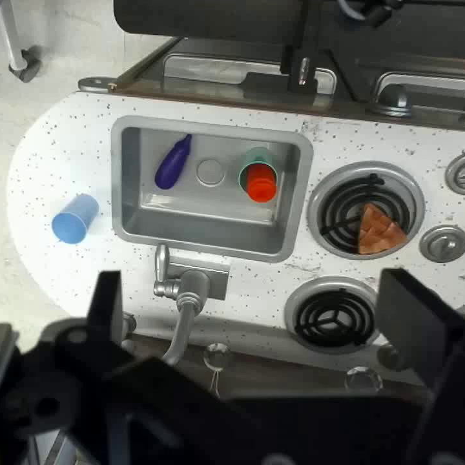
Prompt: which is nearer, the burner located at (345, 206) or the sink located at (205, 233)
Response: The burner.

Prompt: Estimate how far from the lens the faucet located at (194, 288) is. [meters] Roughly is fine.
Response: 0.67 m.

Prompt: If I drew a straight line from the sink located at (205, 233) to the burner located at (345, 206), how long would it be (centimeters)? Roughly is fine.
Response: 20 cm.

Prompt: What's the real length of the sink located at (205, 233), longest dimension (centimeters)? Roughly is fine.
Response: 25 cm.

